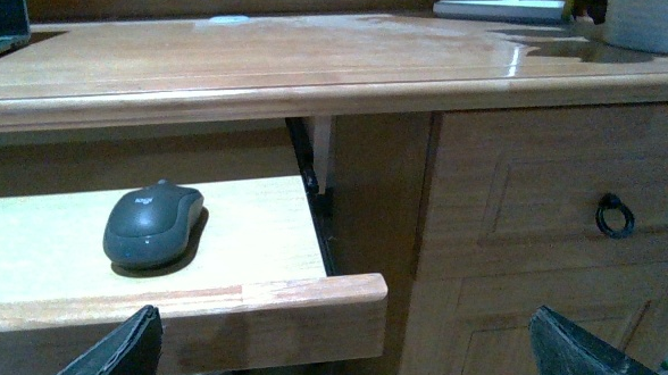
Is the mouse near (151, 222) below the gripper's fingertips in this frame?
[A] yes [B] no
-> B
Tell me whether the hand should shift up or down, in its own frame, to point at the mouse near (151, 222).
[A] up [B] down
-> B
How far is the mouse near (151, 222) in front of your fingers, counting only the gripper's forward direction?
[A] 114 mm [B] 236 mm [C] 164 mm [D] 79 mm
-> C
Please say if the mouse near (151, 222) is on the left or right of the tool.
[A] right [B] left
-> B
